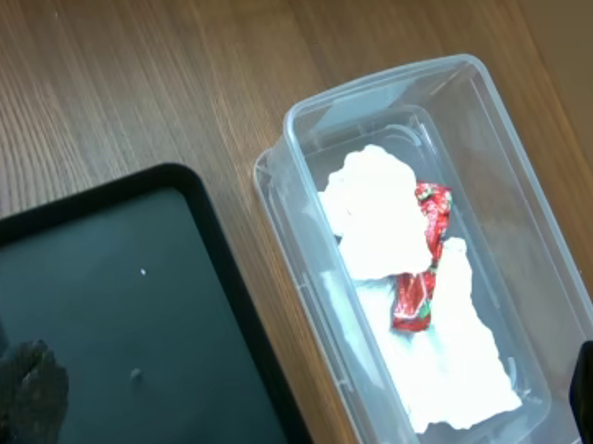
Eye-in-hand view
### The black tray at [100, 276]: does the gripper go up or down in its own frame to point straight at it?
down

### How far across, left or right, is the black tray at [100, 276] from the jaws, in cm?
left by 16.2

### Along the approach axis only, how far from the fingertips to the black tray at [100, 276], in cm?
25.2

